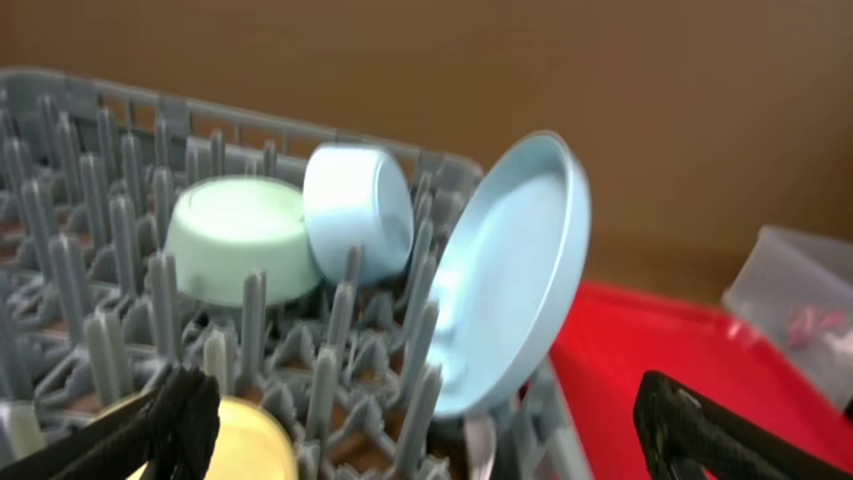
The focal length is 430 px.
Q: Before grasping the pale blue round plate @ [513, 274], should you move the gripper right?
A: yes
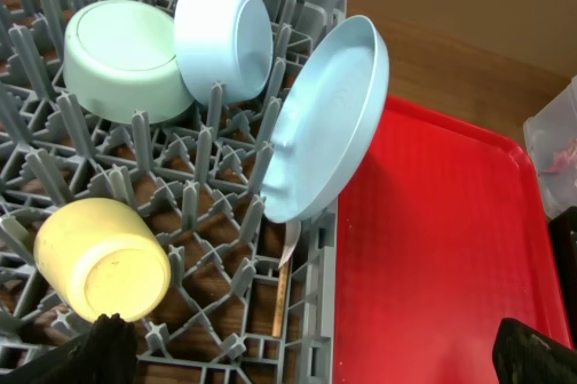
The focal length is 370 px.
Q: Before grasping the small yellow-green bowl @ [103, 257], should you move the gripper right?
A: no
